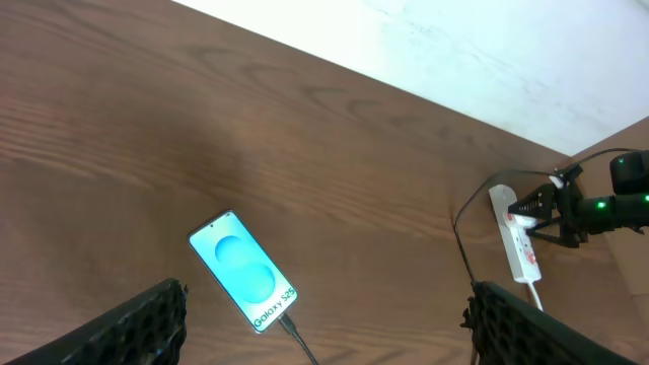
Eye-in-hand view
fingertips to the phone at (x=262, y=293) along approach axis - 23.3 cm
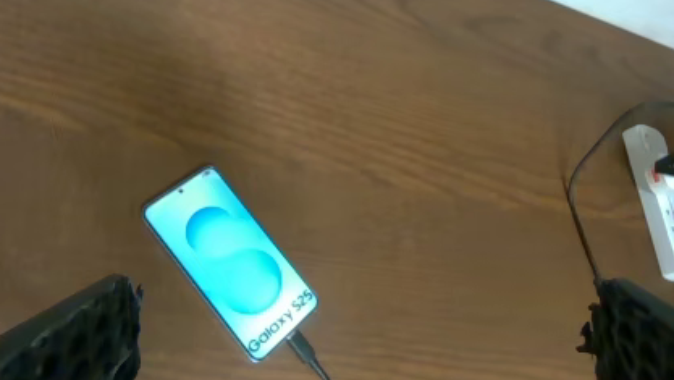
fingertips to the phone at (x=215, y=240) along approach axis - 25.6 cm
